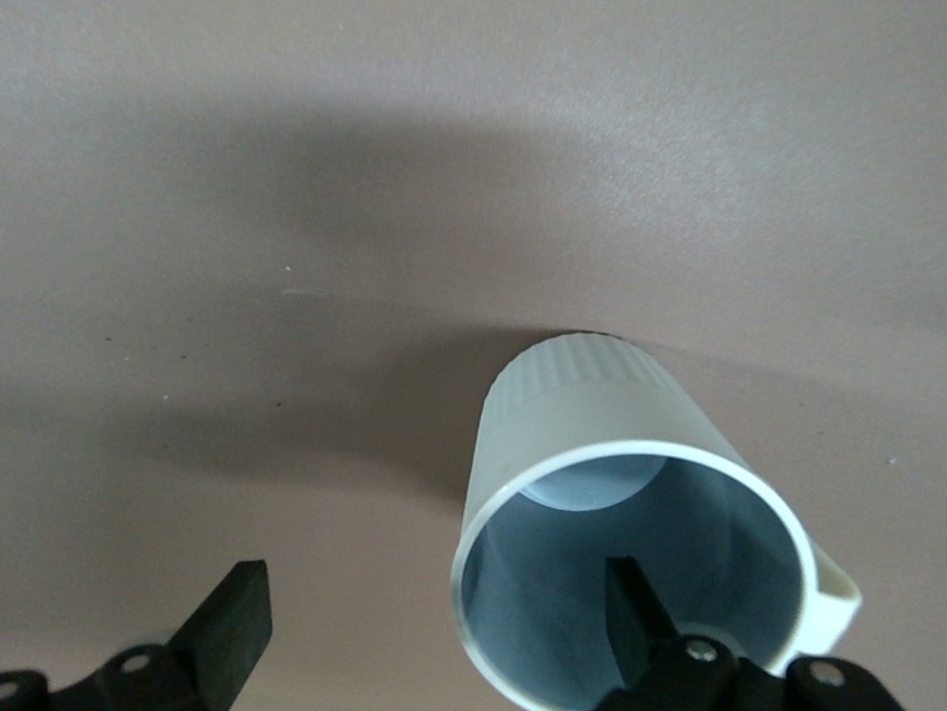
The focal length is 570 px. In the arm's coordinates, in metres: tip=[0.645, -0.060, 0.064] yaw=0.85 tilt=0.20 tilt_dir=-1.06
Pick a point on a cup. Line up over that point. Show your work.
Cup: pixel (702, 517)
Where the gripper would land: (459, 458)
Offset right in the picture ≈ 0.082 m
Offset up in the picture ≈ 0.000 m
Picture right, in the arm's axes = (cos(yaw), sin(yaw)) = (cos(0.85), sin(0.85)) = (0.660, 0.751)
Picture up, in the arm's axes = (-sin(yaw), cos(yaw)) = (-0.751, 0.660)
Move = offset right * picture right + offset up * picture up = 0.082 * (0.660, 0.751) + 0.000 * (-0.751, 0.660) = (0.054, 0.062) m
Goal = tip + move = (0.645, -0.060) + (0.054, 0.062) = (0.699, 0.002) m
Length of the move = sqrt(0.054^2 + 0.062^2) = 0.082 m
Lined up before moving (within 0.02 m)? 0.082 >= 0.02, so no
